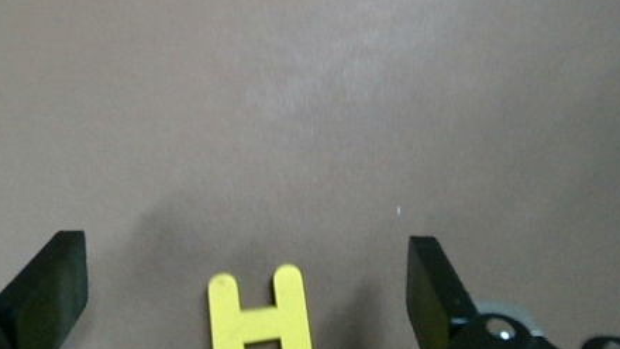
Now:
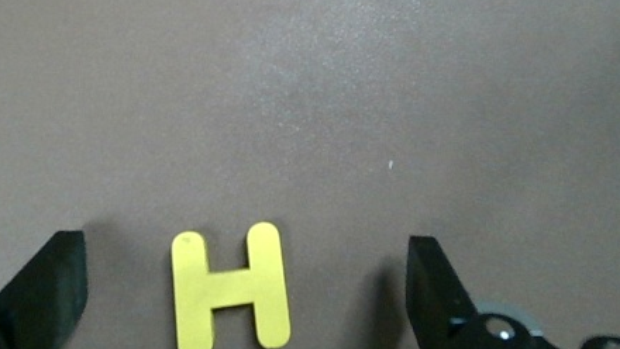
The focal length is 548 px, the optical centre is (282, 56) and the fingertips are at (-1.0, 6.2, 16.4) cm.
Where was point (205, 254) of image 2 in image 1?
[237, 294]
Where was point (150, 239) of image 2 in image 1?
[186, 278]
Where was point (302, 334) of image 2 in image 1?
out of view
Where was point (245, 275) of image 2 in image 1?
[273, 312]
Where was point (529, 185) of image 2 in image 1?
[530, 200]
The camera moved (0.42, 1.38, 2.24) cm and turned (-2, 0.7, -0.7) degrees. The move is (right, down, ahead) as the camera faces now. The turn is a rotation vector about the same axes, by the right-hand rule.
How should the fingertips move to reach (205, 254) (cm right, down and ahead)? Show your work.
In image 1: (237, 294)
Lens distortion: small
Without the rotation = (237, 294) rotated by (2, -0.7, 0.7) degrees = (228, 271)
Parallax in x = 228 - 205 = 23 px
Pixels from centre = 228 - 282 = -54 px
Depth = (focal length * move right - pixels from centre * move ahead) / parallax = (548 * 0.42 - (-54) * 2.24) / 23 = (230.16 - (-120.96)) / 23 = 351.12 / 23 = 15.3 cm
Right of the camera = (x - centre x) * depth / focal length = (205 - 282) * 15.3 / 548 = -2.1 cm
Down from the camera = (y - centre y) * depth / focal length = (254 - 56) * 15.3 / 548 = 5.5 cm
Offset = (right, down, depth) - fingertips = (-2.1, 5.5, 15.3) - (-1.0, 6.2, 16.4) = (-1.1, -0.7, -1.1) cm
If I closed now, would that point be between the fingertips? yes
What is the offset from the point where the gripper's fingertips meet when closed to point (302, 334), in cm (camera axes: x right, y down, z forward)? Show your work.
In image 1: out of view, so can't triangulate
Estimated depth ~ 14.9 cm
Right of the camera = (x - centre x) * depth / focal length = (302 - 282) * 14.9 / 548 = 0.5 cm
Down from the camera = (y - centre y) * depth / focal length = (334 - 56) * 14.9 / 548 = 7.6 cm
Offset = (right, down, depth) - fingertips = (0.5, 7.6, 14.9) - (-1.0, 6.2, 16.4) = (1.5, 1.4, -1.5) cm
If I closed now, would that point be between the fingertips? maybe
